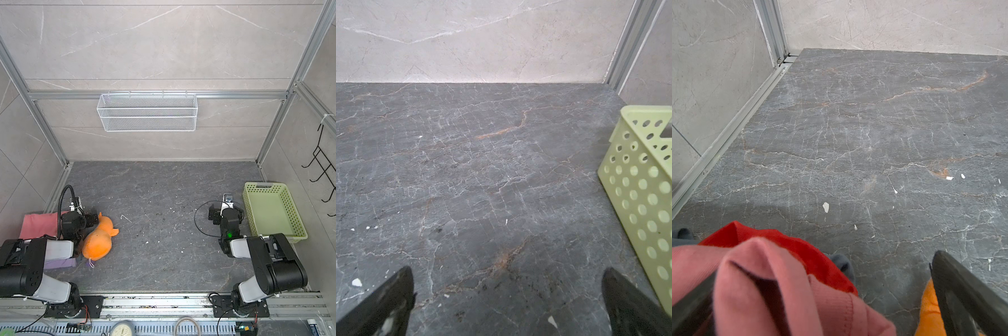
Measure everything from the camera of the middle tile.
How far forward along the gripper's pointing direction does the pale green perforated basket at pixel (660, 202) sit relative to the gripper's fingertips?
About 5.8 cm, forward only.
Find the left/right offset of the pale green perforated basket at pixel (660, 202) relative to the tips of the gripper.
Looks like 12.1 cm to the right.
